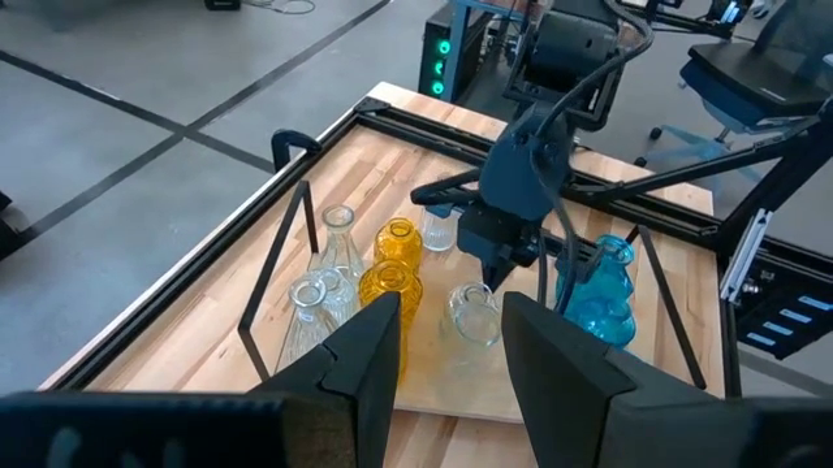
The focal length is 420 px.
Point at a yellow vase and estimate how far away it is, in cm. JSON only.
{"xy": [397, 246], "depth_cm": 50.9}
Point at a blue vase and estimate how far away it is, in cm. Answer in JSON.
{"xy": [600, 312], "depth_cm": 47.0}
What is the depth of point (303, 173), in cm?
77.4
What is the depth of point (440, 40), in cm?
218.0
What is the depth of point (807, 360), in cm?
167.8
